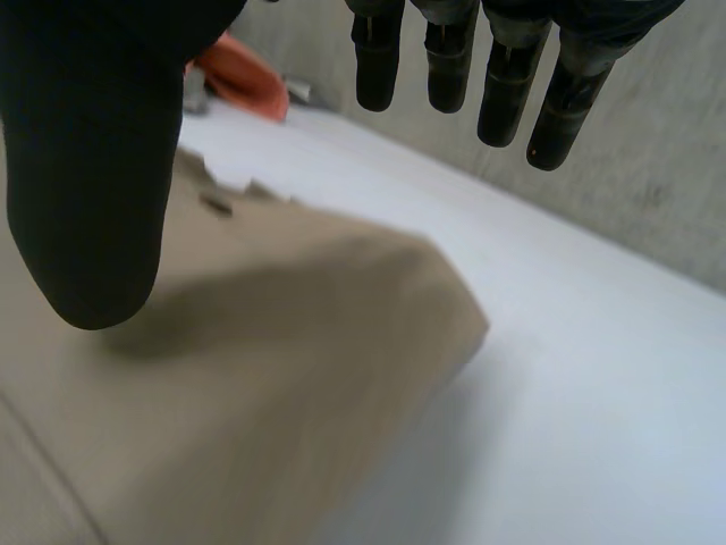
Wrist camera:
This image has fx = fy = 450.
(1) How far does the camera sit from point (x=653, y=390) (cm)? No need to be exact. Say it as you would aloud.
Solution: twenty-nine centimetres
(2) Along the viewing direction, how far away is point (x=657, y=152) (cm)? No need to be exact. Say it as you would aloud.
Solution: fifty-two centimetres
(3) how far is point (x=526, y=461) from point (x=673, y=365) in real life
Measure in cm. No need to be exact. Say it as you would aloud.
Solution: nineteen centimetres
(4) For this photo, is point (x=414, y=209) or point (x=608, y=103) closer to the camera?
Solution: point (x=414, y=209)
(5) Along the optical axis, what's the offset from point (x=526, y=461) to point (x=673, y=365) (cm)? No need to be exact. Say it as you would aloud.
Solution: twelve centimetres
